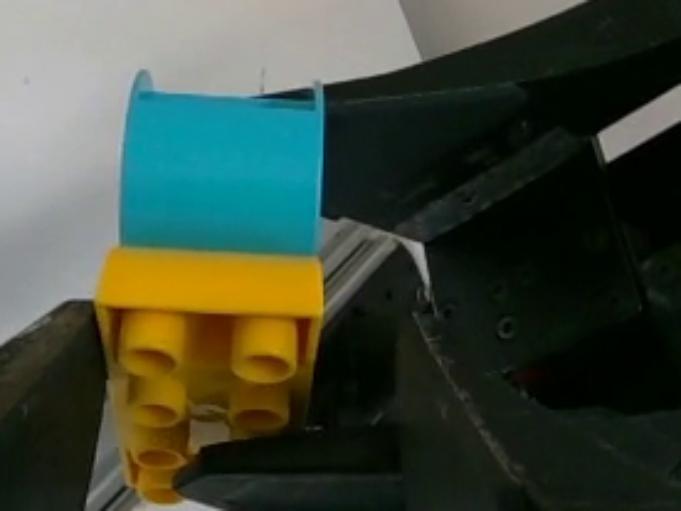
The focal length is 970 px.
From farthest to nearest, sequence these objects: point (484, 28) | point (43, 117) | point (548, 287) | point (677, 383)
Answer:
1. point (484, 28)
2. point (43, 117)
3. point (548, 287)
4. point (677, 383)

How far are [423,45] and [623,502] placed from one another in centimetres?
79.5

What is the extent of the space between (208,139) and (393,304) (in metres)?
0.508

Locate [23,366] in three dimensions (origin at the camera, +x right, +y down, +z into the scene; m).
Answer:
(-0.037, 0.013, 0.112)

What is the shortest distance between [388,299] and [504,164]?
1.473 ft

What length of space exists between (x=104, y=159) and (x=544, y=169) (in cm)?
32.4

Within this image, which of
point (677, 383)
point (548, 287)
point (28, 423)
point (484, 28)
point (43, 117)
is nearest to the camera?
point (28, 423)

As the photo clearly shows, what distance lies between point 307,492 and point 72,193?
0.344 metres

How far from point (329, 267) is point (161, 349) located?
530 millimetres

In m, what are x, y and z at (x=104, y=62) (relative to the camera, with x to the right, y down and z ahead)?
(-0.125, -0.102, 0.503)

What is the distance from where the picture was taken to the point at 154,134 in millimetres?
151

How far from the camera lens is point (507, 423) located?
98mm

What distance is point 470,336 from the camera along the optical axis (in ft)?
0.720

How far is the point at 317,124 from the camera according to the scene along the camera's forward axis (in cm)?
15.6

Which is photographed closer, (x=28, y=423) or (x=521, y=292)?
(x=28, y=423)

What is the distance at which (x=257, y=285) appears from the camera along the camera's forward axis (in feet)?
0.466

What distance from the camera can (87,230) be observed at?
0.474 metres

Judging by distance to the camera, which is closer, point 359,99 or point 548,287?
point 359,99

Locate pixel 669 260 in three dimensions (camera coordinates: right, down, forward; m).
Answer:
(0.063, 0.001, 0.191)

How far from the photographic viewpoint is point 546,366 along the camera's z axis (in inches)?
8.12

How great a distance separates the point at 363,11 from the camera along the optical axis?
73.7 cm

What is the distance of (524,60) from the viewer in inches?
7.43
